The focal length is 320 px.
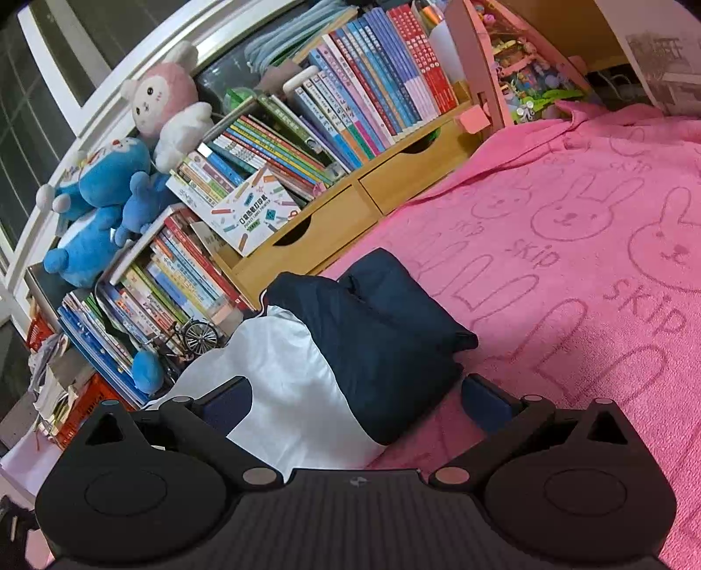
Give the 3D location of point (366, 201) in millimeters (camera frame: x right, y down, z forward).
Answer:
(13, -149, 475)

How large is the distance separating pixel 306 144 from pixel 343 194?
12.6cm

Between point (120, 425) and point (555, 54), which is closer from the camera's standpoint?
point (120, 425)

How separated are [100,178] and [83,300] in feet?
0.774

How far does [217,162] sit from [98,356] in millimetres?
442

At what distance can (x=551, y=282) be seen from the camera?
170mm

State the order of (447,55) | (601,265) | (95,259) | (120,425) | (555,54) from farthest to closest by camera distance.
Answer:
(95,259), (447,55), (555,54), (601,265), (120,425)

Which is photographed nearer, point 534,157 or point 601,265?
point 601,265

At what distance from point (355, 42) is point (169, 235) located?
450 mm

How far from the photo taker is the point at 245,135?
1.580ft

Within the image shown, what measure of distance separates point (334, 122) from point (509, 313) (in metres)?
0.407

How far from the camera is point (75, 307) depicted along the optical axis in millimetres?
460

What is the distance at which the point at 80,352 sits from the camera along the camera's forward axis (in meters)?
0.486

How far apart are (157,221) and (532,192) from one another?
53.3cm

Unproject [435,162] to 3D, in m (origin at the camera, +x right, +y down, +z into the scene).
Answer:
(0.117, -0.208, 0.454)

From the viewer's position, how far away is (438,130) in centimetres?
44.4

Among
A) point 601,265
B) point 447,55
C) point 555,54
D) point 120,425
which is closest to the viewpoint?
point 120,425

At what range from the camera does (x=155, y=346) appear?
0.527 metres

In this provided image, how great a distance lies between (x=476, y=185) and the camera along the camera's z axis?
1.200ft

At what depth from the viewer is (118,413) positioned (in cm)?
6.9

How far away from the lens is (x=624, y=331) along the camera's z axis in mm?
112

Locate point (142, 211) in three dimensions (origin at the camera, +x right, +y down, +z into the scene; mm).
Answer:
(-376, -157, 469)

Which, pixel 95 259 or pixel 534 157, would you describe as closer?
pixel 534 157
